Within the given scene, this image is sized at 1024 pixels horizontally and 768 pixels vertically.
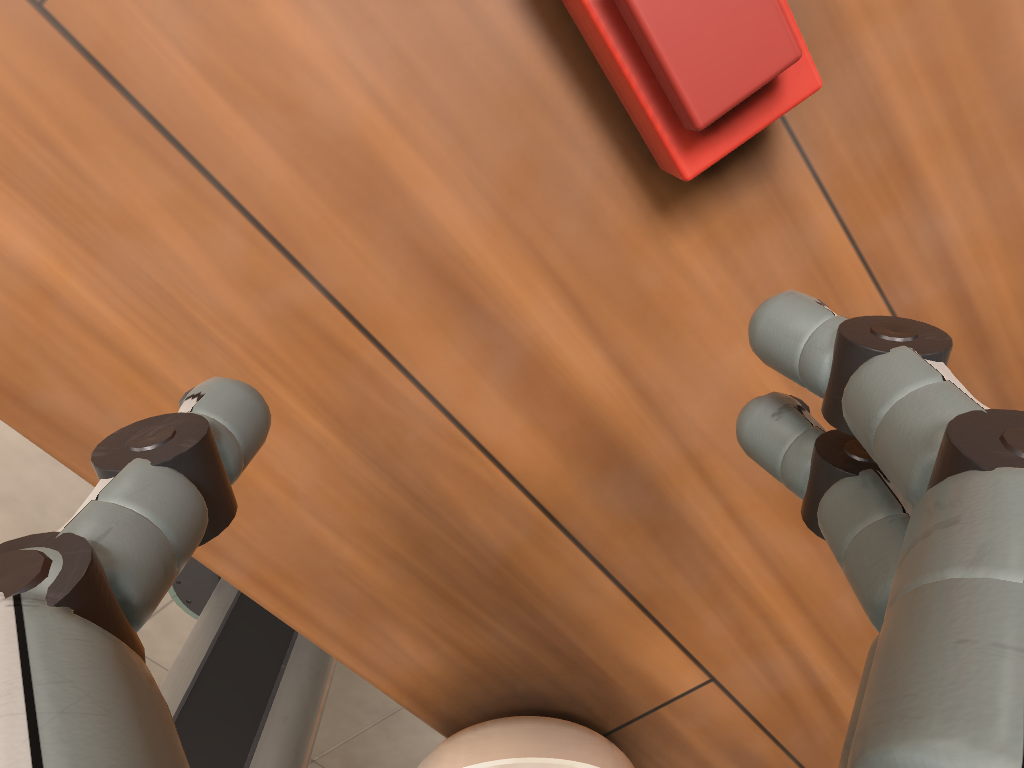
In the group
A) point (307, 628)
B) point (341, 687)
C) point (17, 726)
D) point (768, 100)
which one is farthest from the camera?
point (341, 687)

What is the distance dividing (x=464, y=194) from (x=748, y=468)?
18.6 centimetres

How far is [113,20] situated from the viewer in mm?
207

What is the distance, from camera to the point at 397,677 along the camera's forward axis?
0.355 metres

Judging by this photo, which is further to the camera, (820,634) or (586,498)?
(820,634)

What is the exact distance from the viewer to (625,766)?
334 mm

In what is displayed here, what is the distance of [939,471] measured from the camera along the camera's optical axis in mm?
72

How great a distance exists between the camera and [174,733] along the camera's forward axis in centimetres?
6.4

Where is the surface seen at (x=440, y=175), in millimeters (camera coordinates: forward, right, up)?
(232, -27, 80)

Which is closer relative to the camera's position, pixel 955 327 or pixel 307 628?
pixel 955 327

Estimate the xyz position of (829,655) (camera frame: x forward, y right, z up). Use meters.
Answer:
(0.355, 0.187, -0.159)

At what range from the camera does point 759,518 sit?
30.9cm

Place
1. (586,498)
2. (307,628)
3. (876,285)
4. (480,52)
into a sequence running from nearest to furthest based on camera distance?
(480,52) → (876,285) → (586,498) → (307,628)

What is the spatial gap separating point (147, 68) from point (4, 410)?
16.9 centimetres

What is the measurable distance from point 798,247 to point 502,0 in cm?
14.8

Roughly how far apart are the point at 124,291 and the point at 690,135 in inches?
8.99

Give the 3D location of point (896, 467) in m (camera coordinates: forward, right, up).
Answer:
(0.081, 0.051, -0.011)

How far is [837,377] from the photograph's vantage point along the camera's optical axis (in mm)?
100

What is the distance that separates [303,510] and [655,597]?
0.193 m

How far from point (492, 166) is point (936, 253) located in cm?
18.6

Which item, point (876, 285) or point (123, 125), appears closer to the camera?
point (123, 125)

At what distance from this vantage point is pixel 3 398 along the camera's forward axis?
270 mm

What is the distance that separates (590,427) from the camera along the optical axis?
0.283 m
